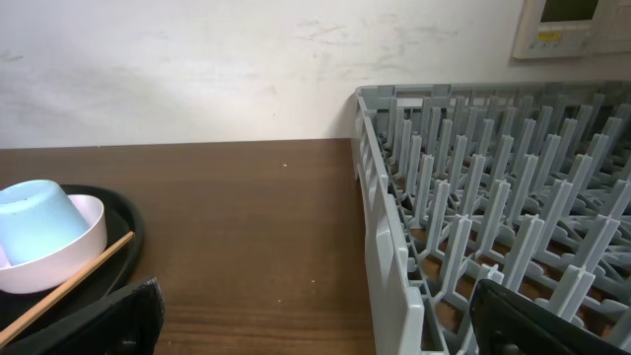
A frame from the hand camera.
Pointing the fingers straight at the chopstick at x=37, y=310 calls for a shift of 9.6 inches to the left and 6.1 inches down.
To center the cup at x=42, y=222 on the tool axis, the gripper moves 10.3 inches to the left and 3.8 inches down.
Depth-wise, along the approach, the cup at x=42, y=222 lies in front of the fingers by 7.3 inches.
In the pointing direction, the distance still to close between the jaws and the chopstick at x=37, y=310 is 5.2 inches.
